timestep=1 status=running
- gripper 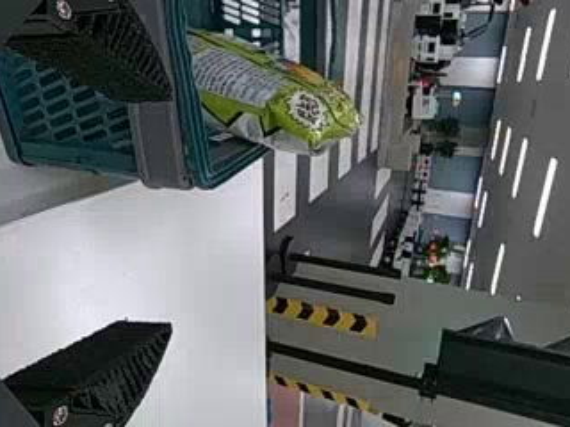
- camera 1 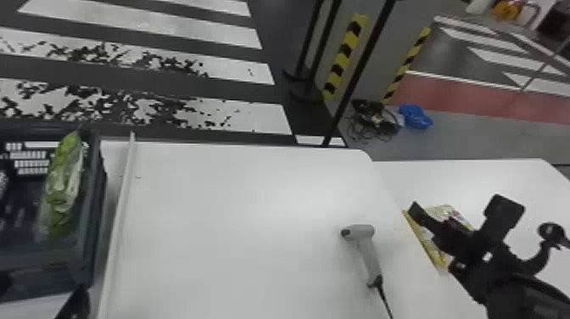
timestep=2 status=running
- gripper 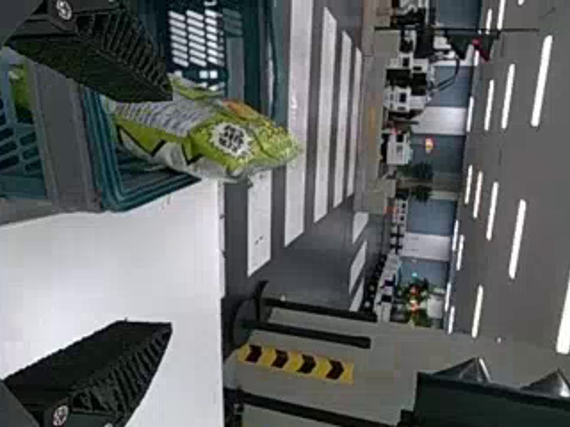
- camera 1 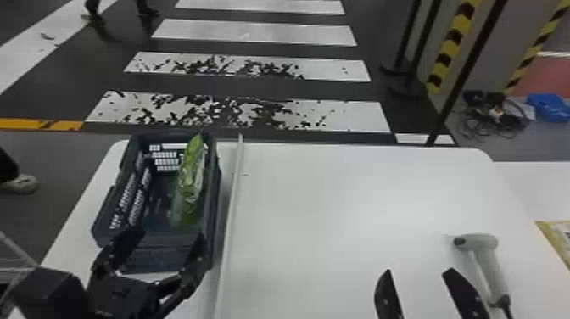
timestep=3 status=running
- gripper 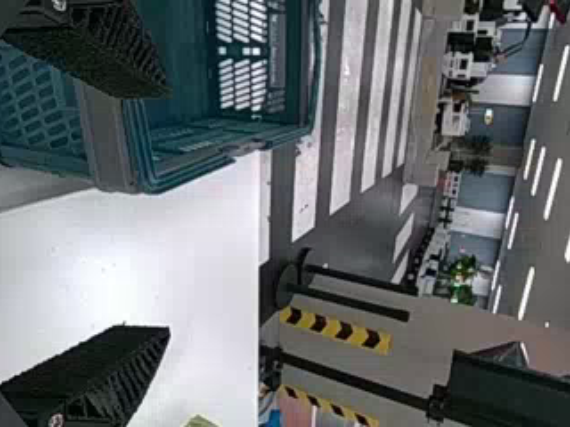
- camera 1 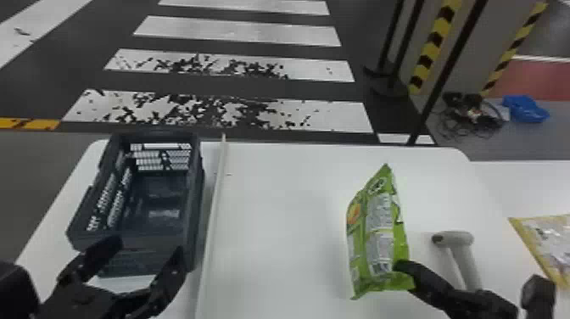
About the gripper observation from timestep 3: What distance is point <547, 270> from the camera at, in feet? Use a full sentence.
In camera coordinates, point <547, 270> has a depth of 21.3 ft.

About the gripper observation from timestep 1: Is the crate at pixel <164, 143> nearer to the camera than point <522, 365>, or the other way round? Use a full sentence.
When point <522, 365> and the crate at pixel <164, 143> are compared by distance to the camera, the closer is the crate at pixel <164, 143>.

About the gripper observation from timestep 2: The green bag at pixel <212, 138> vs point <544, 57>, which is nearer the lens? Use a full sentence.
Checking the green bag at pixel <212, 138> against point <544, 57>, the one with less depth is the green bag at pixel <212, 138>.

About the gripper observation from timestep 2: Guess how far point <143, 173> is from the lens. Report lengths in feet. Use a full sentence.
Along the camera's viewing axis, point <143, 173> is 1.1 ft out.

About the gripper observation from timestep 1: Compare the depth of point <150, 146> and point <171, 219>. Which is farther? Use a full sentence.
Comparing point <150, 146> with point <171, 219>, the object at greater depth is point <171, 219>.

